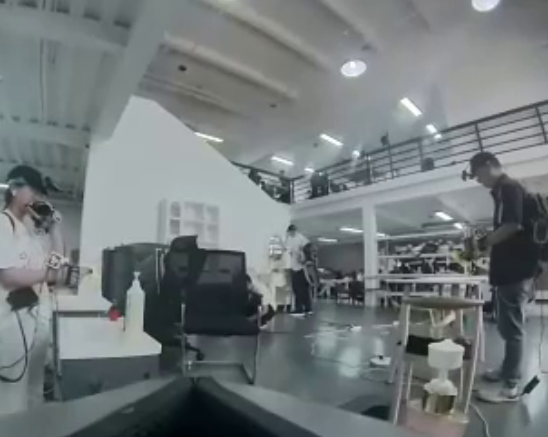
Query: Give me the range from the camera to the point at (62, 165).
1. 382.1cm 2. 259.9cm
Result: 1.
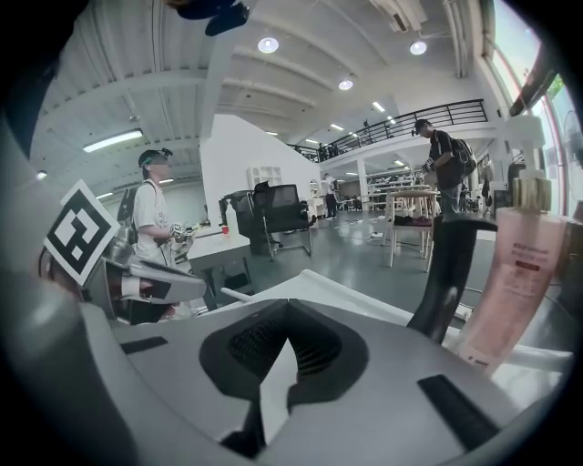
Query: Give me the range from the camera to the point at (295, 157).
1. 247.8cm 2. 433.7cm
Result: 2.
